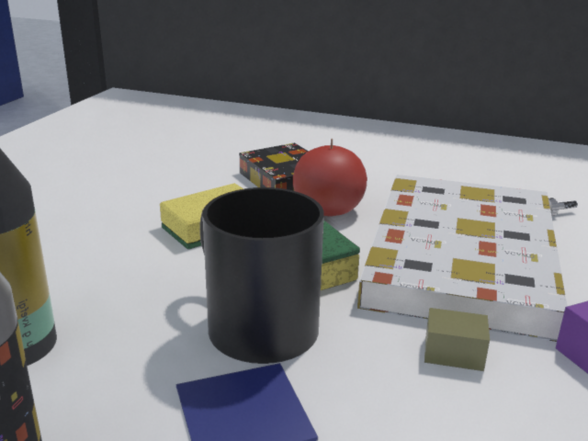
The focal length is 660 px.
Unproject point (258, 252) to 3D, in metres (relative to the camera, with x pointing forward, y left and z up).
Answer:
(0.428, 0.023, -0.021)

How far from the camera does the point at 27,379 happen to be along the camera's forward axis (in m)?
0.340

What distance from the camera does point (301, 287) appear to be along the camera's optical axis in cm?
45.2

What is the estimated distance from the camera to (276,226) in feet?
1.675

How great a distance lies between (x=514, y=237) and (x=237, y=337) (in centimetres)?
27.6

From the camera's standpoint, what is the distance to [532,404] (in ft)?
1.437

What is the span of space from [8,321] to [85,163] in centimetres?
51.2

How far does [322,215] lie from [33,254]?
0.646ft

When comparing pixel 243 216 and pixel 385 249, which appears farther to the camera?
pixel 385 249

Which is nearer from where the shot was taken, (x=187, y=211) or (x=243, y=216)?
(x=243, y=216)

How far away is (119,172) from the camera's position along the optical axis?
779 millimetres

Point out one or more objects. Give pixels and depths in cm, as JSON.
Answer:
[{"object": "block", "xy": [457, 339], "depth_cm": 46.0}, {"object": "bolt", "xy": [560, 206], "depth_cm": 69.0}, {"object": "book", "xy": [467, 256], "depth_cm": 55.8}]

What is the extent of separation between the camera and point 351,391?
0.445 meters

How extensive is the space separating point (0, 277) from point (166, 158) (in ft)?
1.693

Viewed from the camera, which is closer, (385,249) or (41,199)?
(385,249)

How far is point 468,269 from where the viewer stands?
53.9 centimetres

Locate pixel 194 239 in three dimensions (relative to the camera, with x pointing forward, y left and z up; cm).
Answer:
(61.3, 9.3, -1.8)

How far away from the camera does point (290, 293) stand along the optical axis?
0.448m
